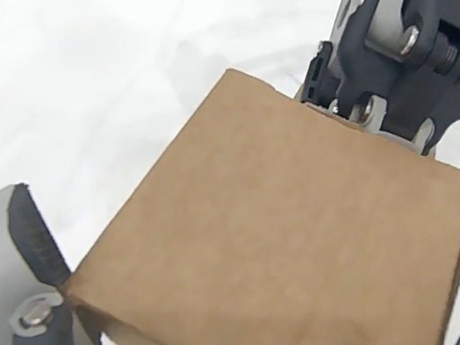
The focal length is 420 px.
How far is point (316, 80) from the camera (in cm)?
16.5
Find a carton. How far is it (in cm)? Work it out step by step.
Pixel: (286, 272)
Opposite edges: (129, 198), (444, 338)
Span in pixels = sqrt((444 - 129)^2 + (338 - 198)^2) = 345 px
Actual span: about 8.2 cm
Distance from the camera = focal length * actual span / span in pixels = 420 * 8.2 / 345 = 10.0 cm
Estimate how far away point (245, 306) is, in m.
0.091
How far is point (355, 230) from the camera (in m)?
0.105
